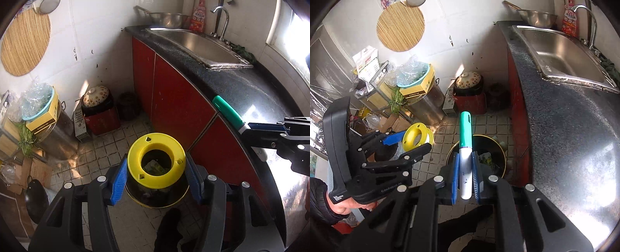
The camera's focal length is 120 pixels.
**Question:** closer to camera: the green cap near (465, 133) or the bin near (484, 153)? Reply in plain English.
**Answer:** Looks like the green cap.

**Question:** Which sits in front relative to the camera, the steel pot near (426, 108) or the spool near (416, 136)? Reply in plain English.
**Answer:** The spool, by the look of it.

**Question:** By what amount is the spot at pixel (398, 154) deeper than the spot at pixel (453, 226)? Reply in plain English.
**Answer:** It's 0.474 m deeper.

